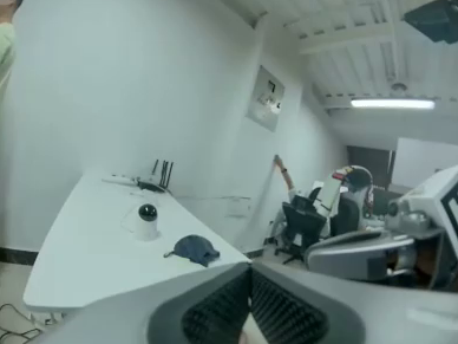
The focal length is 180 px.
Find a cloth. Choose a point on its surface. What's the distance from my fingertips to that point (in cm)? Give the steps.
Where the fingertips would meet: at (252, 258), depth: about 11.0 cm
Cloth: at (194, 250), depth: about 47.4 cm
Ahead = object depth - fingertip depth = 47.4 - 11.0 = 36.4 cm
Right of the fingertips: about -13.9 cm
Down from the fingertips: about 15.5 cm
Straight-line distance = sqrt(ahead^2 + right^2 + down^2) = sqrt(36.4^2 + (-13.9)^2 + 15.5^2) = 41.9 cm
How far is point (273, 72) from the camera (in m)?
1.75
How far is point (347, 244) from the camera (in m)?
0.14
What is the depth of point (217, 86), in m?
1.58
